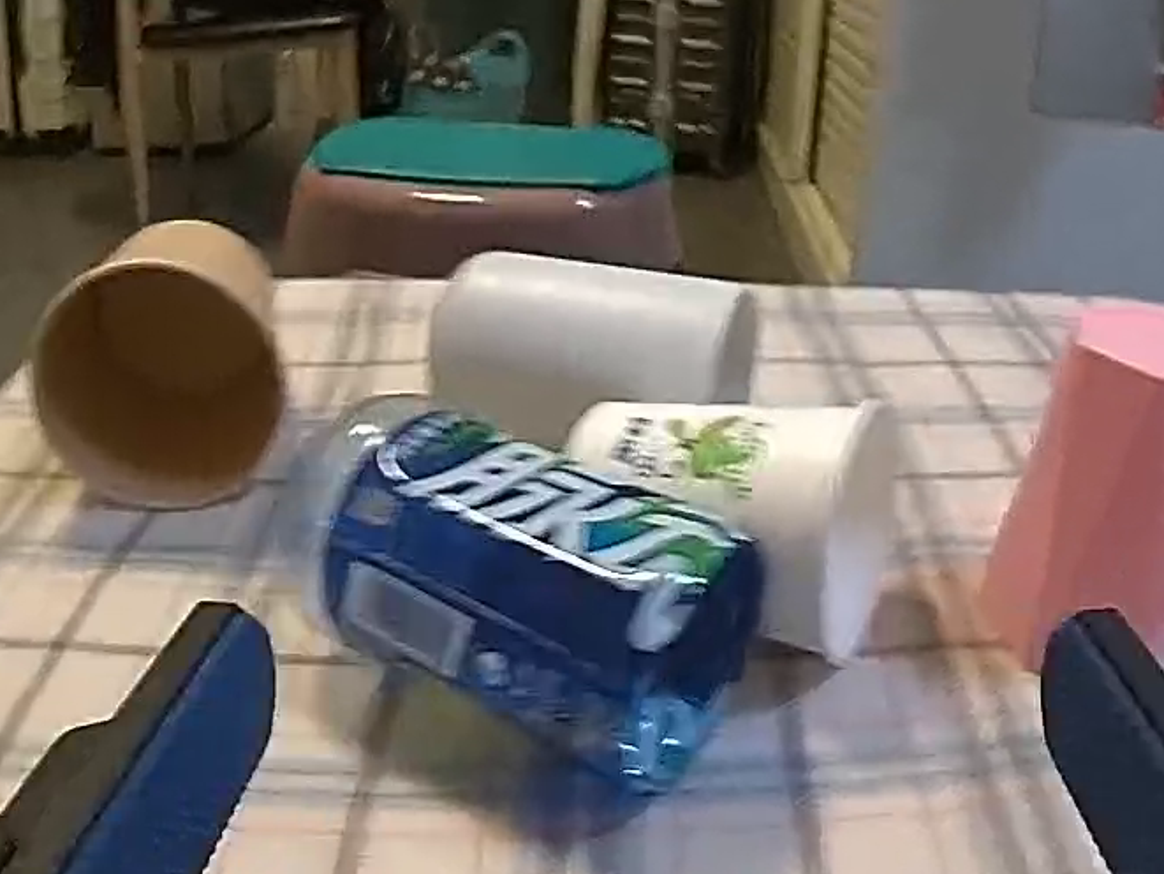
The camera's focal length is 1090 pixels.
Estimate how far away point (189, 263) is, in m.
0.325
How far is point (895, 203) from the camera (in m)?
1.352
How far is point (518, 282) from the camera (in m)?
0.363
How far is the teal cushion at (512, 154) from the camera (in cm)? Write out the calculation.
Actual span ≈ 31.5 cm
Endpoints: (316, 144), (670, 163)
Span in pixels = √((670 − 316)² + (163 − 144)²) = 355 px
Depth = focal length × actual span ÷ span in pixels = 1090 × 31.5 ÷ 355 = 96.7 cm
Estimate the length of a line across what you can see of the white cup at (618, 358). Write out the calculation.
Actual span ≈ 11.4 cm
Endpoints: (431, 338), (751, 373)
Span in pixels = √((751 − 431)² + (373 − 338)²) = 322 px
